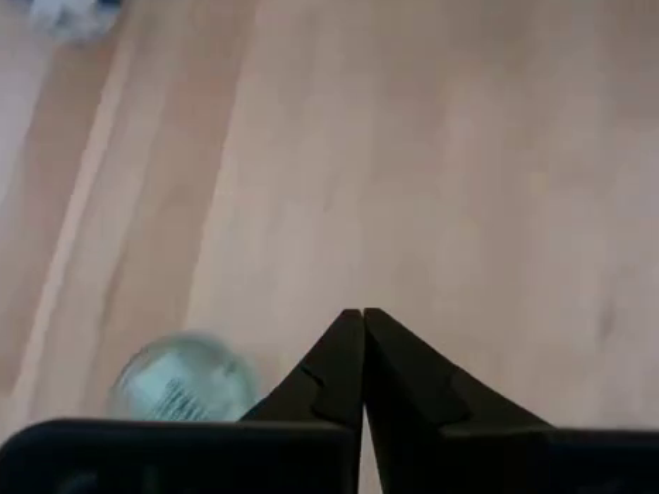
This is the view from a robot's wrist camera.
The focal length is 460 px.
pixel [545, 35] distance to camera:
30.6 cm.
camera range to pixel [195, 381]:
21.4 cm.
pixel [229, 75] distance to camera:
30.2 cm.
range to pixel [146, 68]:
30.4 cm.
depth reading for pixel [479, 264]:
26.9 cm.
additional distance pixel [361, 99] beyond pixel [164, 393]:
8.7 cm.
